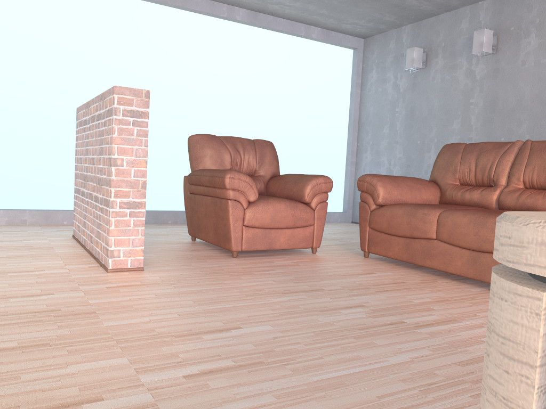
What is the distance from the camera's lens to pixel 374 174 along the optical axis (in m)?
3.68

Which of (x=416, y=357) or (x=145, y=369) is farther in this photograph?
(x=416, y=357)

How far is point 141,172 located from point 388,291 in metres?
1.56

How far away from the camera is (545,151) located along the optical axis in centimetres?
322

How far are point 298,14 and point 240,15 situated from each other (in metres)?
0.68

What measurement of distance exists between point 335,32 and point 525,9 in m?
2.31

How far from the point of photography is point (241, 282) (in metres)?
2.64

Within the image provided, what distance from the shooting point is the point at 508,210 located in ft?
10.3

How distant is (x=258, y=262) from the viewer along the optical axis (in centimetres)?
326

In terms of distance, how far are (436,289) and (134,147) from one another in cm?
193

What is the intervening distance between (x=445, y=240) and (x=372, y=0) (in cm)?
304

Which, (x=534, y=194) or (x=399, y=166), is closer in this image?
(x=534, y=194)

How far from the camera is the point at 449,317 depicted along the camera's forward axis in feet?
7.18

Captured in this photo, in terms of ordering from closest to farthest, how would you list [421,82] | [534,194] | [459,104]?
[534,194]
[459,104]
[421,82]

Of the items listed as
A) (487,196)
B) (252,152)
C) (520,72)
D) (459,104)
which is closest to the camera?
(487,196)

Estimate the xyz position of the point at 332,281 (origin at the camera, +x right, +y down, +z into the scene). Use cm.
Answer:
(35, 46, 278)

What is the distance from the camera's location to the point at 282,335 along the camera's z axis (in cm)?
182

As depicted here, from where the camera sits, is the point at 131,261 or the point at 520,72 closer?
the point at 131,261

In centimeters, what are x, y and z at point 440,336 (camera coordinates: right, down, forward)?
(67, 53, 190)

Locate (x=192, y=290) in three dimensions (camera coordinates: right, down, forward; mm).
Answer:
(-411, 438, 2406)

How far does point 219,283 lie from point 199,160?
1551 millimetres

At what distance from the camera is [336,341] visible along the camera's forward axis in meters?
1.78

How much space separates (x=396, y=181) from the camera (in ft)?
12.1
